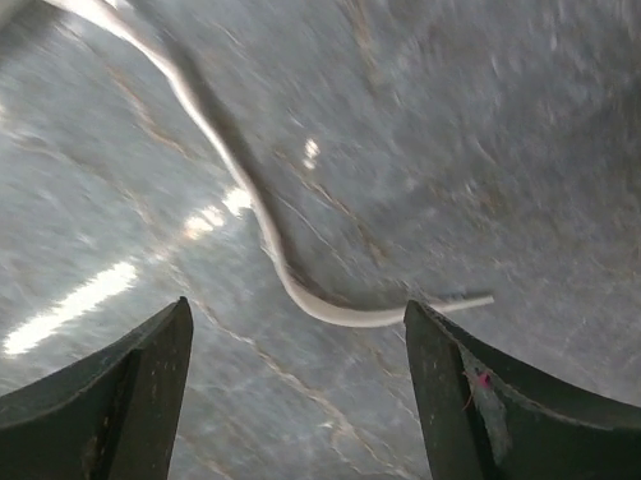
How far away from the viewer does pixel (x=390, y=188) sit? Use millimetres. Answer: 170 millimetres.
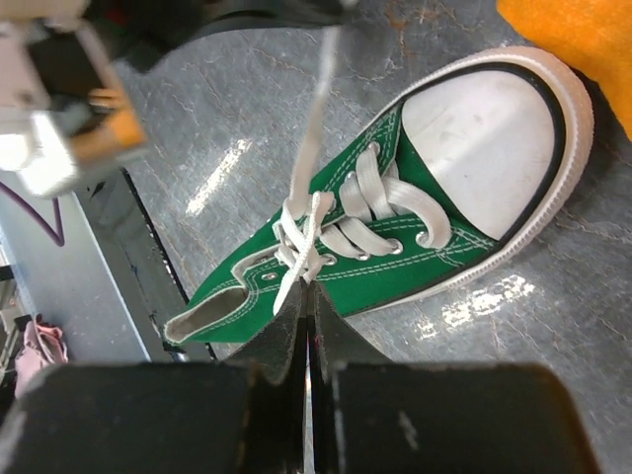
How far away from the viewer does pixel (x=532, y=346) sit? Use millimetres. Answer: 191 millimetres.
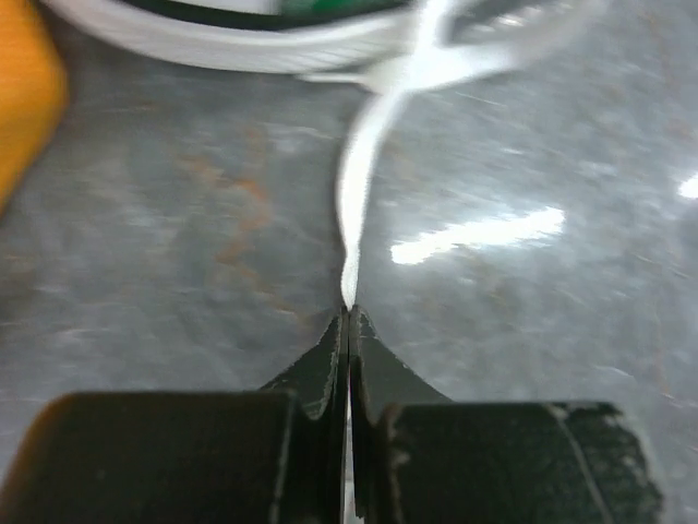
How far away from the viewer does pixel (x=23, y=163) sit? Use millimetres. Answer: 130 millimetres.
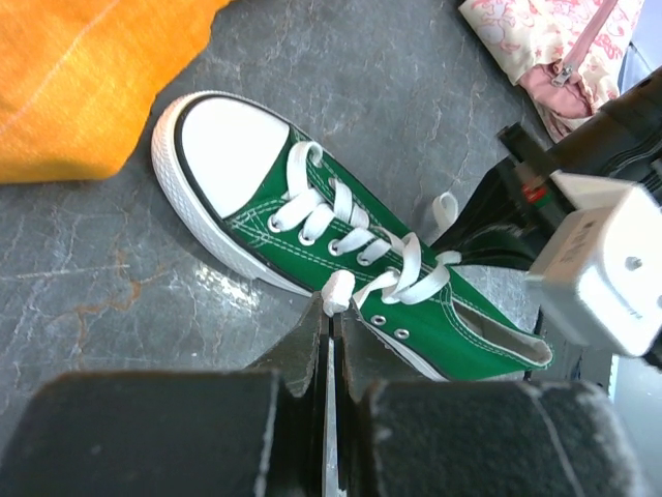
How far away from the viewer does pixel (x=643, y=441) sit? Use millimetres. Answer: 417 millimetres.
